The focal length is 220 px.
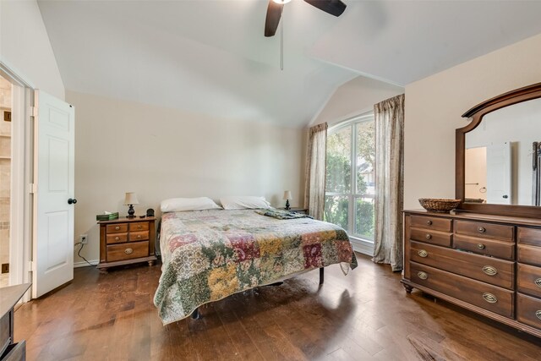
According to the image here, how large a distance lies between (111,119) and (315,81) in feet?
11.2

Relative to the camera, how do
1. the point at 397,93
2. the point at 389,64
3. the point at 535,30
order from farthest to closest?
the point at 397,93
the point at 389,64
the point at 535,30

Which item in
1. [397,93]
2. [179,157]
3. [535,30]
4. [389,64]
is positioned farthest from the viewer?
[179,157]

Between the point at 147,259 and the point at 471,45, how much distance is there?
454cm

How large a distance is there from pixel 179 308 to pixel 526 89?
10.8 ft

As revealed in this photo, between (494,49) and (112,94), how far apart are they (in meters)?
4.68

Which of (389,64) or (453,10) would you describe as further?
(389,64)

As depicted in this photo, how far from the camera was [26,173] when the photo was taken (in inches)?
83.4

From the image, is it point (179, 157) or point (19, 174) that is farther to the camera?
point (179, 157)

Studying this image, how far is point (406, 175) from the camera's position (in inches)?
112

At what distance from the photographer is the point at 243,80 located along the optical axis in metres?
3.61

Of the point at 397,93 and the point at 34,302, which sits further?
the point at 397,93

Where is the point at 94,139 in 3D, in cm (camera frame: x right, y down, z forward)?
(-259, -60, 321)

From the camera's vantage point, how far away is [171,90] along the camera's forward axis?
11.4 feet

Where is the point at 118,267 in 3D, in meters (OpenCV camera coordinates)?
(-2.09, 1.20, 3.01)

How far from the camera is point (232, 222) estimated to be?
8.51 feet

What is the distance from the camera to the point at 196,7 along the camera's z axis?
7.59 feet

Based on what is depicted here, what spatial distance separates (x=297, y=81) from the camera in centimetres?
387

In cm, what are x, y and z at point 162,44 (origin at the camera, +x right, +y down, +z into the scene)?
(-141, -178, 285)

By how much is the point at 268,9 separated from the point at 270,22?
0.44 feet

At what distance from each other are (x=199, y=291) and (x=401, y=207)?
280cm

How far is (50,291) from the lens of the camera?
7.57ft

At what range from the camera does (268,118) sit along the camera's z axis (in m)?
4.51
